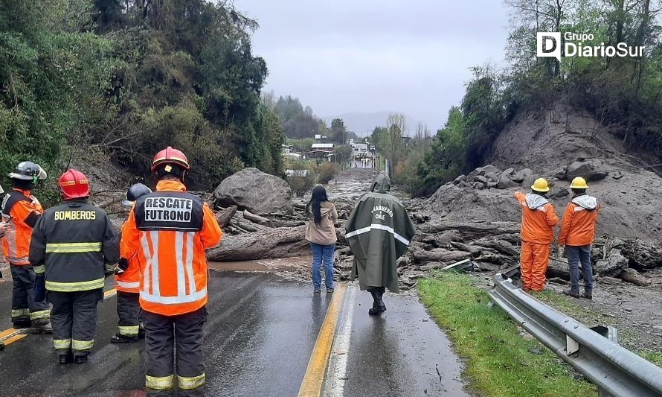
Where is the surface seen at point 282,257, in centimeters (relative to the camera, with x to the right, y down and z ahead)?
(-120, 145, 1262)

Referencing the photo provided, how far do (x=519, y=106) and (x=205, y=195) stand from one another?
73.7ft

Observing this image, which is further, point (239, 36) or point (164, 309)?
point (239, 36)

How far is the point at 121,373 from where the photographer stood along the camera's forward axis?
4.72m

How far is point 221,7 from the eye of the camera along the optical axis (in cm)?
3484

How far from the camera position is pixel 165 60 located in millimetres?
30672

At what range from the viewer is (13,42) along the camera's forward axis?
43.8 feet

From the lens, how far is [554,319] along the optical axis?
4.60 meters

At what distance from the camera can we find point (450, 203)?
2470cm

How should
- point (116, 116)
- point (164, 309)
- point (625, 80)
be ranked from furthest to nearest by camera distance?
1. point (625, 80)
2. point (116, 116)
3. point (164, 309)

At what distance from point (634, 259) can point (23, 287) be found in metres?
14.5

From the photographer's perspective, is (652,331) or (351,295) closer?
(652,331)

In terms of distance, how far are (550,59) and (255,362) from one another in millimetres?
34104

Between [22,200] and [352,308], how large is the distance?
178 inches

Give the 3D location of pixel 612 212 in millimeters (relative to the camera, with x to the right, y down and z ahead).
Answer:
(10525, 528, 19078)

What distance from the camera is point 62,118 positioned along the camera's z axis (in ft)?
50.6

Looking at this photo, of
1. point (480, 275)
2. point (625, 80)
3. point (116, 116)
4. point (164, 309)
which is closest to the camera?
point (164, 309)

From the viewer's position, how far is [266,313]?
23.4ft

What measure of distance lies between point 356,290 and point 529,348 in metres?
3.88

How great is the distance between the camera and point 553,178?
74.9ft

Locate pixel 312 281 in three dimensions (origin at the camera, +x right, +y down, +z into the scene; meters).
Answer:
(-0.33, 1.51, 9.31)

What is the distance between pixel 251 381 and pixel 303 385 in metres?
0.48

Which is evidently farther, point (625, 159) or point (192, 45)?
point (192, 45)
